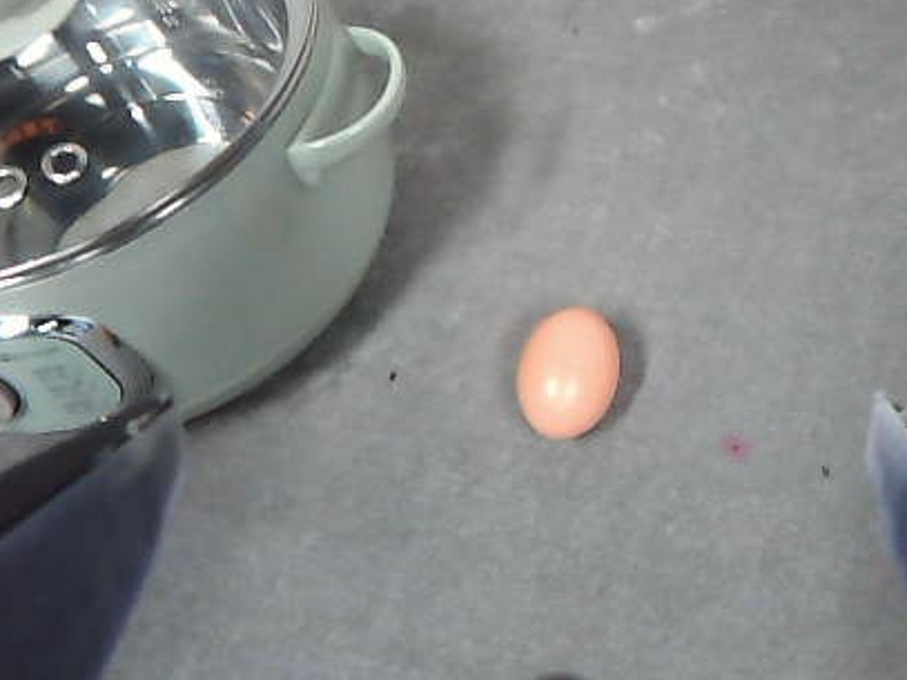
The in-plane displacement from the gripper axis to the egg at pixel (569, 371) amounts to 8 mm right and 130 mm down.
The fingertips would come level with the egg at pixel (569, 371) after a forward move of 257 mm.
